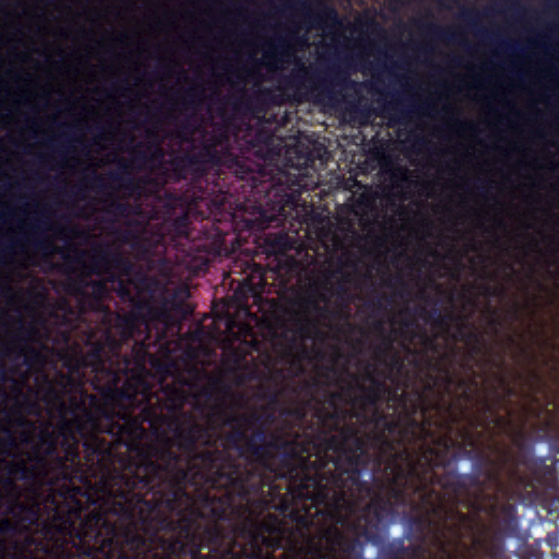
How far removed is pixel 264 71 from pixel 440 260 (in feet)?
3.77

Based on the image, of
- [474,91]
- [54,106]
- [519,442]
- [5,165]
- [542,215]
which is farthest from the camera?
[474,91]

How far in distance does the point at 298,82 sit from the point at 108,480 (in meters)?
1.80

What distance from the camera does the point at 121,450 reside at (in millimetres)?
1823

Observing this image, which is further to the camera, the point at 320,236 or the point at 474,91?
the point at 474,91

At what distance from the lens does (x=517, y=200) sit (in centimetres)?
273

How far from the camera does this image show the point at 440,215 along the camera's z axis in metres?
2.57

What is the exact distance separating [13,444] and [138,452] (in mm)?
276

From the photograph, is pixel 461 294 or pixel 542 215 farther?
pixel 542 215

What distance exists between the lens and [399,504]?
6.10 ft

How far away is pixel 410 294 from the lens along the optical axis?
7.55 ft

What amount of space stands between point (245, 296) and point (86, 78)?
43.8 inches

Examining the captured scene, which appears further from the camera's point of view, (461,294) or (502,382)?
(461,294)

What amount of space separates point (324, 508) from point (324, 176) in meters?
1.22

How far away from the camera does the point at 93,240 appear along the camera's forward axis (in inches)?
86.0

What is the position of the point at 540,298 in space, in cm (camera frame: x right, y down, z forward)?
(96, 7, 241)

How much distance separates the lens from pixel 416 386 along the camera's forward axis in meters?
2.09

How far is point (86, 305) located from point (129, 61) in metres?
1.17

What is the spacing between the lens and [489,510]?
1.89 metres

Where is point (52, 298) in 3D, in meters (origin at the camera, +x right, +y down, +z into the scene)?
(-0.60, 0.03, 2.04)

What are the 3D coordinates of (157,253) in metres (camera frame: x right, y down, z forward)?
(-0.35, -0.10, 2.20)

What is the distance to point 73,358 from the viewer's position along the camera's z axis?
6.38 ft

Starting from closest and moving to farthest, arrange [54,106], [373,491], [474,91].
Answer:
[373,491], [54,106], [474,91]
